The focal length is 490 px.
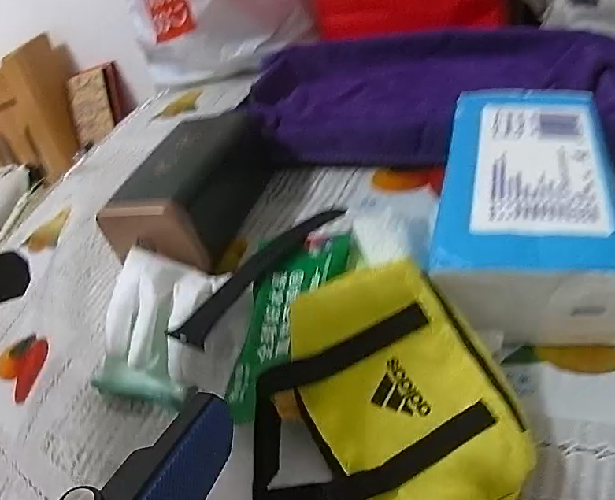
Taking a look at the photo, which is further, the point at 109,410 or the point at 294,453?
the point at 109,410

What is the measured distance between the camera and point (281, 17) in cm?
56.4

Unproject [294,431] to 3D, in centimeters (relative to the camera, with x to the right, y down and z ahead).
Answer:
(-0.8, 6.8, 17.5)

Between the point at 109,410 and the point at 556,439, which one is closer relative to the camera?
the point at 556,439

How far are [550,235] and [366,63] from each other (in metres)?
0.371

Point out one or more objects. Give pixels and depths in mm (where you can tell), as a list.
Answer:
- blue tissue pack (530,205): 199 mm
- green packet (279,315)

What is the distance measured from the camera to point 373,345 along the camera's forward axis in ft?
0.587

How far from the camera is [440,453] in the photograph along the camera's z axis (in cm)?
15.9

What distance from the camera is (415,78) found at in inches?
17.90

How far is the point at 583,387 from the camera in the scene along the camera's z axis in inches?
7.25

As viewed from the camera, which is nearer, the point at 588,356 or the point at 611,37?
the point at 588,356

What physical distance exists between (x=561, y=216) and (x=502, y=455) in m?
0.105

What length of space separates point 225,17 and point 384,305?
48.0cm

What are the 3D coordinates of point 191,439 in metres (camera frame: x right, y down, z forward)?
(-0.026, 0.039, 0.096)

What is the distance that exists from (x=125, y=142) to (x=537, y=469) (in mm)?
564

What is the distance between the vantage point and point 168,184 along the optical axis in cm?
30.5

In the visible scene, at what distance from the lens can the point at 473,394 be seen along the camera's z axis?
0.555ft

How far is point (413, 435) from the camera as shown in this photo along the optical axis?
0.164 m
